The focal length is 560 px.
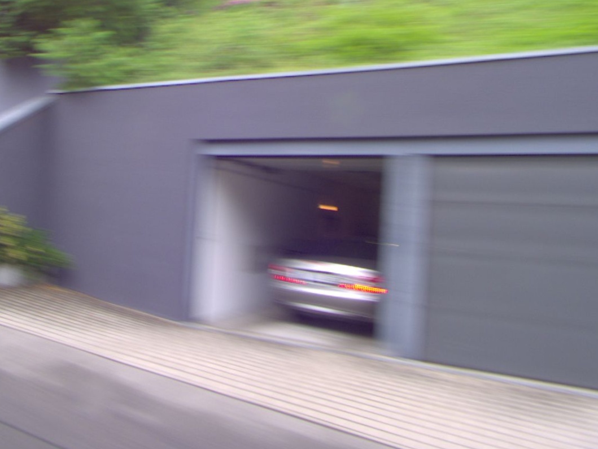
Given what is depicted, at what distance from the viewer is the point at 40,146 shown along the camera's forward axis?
833cm

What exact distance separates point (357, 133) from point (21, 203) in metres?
5.08

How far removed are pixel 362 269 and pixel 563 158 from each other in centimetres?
257

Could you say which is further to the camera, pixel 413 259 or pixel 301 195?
pixel 301 195

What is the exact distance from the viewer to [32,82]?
917 centimetres

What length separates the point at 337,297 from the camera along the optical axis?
751cm

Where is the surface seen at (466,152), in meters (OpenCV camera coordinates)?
(1.79, -0.75, 6.43)

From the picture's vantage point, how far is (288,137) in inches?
279

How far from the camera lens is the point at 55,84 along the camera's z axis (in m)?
8.84

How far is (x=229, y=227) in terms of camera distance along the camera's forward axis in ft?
28.4

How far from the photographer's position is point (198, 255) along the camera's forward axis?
297 inches

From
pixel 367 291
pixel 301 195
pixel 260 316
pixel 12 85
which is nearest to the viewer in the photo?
pixel 367 291

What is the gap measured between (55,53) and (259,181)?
3850 millimetres

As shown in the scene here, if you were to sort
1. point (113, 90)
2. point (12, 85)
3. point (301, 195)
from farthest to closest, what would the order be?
point (301, 195)
point (12, 85)
point (113, 90)

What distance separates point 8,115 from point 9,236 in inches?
71.6

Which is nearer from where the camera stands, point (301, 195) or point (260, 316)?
point (260, 316)

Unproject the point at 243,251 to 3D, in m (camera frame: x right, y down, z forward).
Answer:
(-0.92, 0.43, 9.13)

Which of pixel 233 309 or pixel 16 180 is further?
pixel 233 309

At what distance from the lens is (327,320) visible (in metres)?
8.73

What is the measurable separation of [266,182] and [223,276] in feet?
6.85

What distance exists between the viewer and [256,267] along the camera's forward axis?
9.56 m

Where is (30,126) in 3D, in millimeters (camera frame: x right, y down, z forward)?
(-4130, -1449, 8061)

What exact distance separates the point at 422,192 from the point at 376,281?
1.41m
